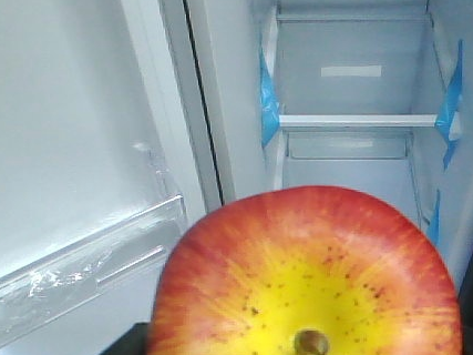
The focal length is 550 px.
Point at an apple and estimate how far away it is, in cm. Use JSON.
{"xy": [305, 344], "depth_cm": 9.5}
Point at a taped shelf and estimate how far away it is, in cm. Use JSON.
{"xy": [357, 120], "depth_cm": 79.4}
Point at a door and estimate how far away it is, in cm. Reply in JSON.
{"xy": [52, 145], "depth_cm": 49.3}
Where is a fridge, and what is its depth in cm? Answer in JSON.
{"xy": [357, 46], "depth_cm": 106.8}
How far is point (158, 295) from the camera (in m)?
0.102
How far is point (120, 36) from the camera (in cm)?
45.3
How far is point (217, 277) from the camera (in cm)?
9.9
